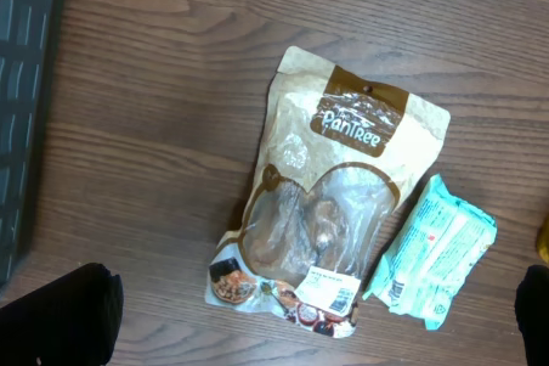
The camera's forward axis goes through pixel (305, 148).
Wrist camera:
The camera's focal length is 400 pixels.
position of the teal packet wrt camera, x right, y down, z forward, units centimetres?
(11.9, 7.8, 33.8)
